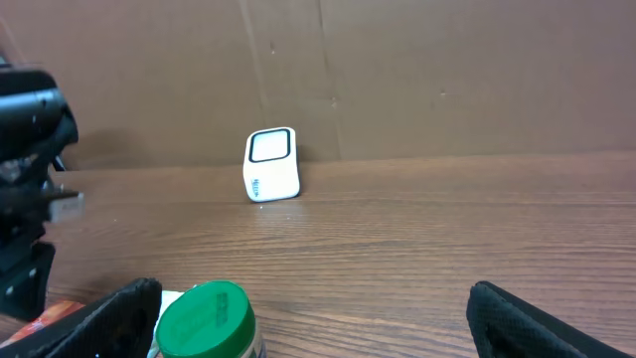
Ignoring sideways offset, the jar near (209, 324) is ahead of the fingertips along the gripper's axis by 8.6 centimeters.
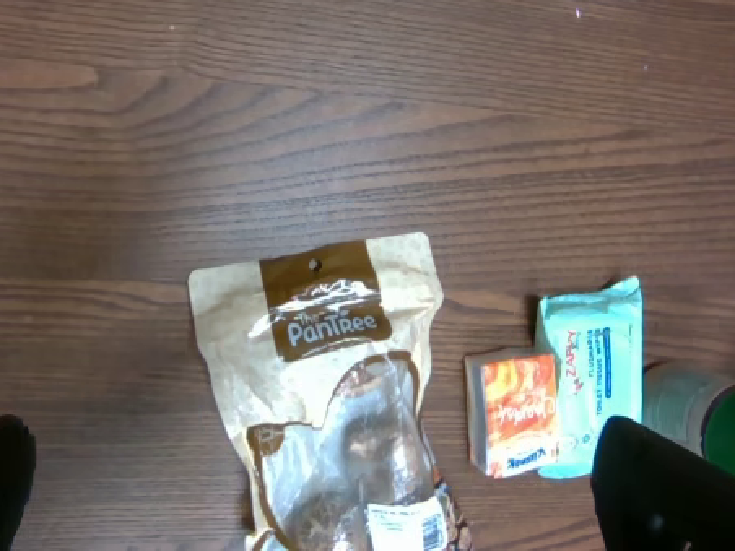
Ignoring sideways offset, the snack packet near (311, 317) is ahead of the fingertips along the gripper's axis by 19.2 centimeters.
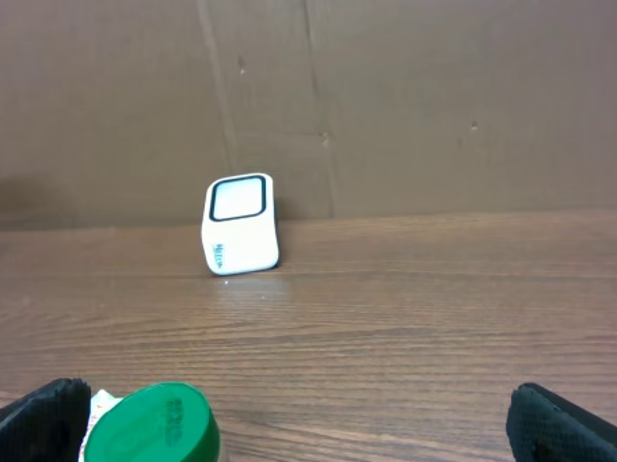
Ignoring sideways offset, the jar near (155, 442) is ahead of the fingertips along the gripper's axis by 8.6 centimeters.
